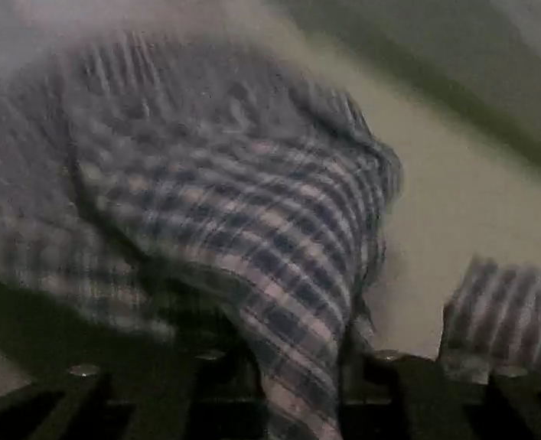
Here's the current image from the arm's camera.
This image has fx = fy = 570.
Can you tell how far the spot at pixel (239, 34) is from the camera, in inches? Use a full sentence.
The spot at pixel (239, 34) appears at a camera distance of 18.5 in.
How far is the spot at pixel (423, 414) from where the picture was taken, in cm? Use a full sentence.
The range from the camera to the spot at pixel (423, 414) is 8.0 cm.
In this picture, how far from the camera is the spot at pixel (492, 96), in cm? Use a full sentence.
In this image, the depth of the spot at pixel (492, 96) is roughly 44.1 cm.
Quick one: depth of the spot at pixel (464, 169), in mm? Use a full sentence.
The distance between the lens and the spot at pixel (464, 169) is 423 mm.
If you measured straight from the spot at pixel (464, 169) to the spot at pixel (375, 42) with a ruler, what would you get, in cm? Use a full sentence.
The spot at pixel (464, 169) and the spot at pixel (375, 42) sit about 13.3 cm from each other.
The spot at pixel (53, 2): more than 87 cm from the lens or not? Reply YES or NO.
NO
